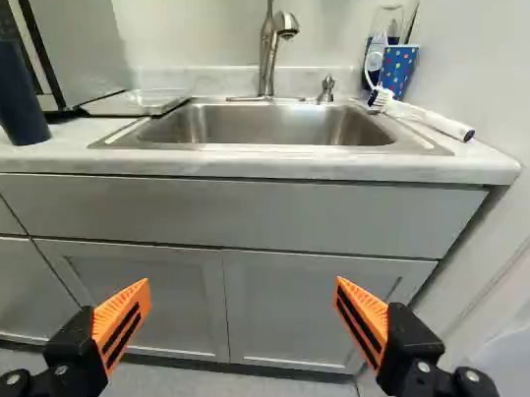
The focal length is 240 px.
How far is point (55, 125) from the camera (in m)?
0.556
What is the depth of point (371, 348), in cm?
13.0
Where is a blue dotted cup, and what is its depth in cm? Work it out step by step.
Position in the image: (400, 56)
Endpoints: (382, 67), (412, 73)
Apparent size = √((412 − 382)² + (73 − 67)²) = 31 px
Actual size ≈ 8.1 cm
Depth = focal length × actual size / apparent size = 240 × 8.1 / 31 = 62.7 cm
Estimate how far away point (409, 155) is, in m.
0.369
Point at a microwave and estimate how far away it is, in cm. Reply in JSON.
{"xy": [64, 27], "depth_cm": 52.7}
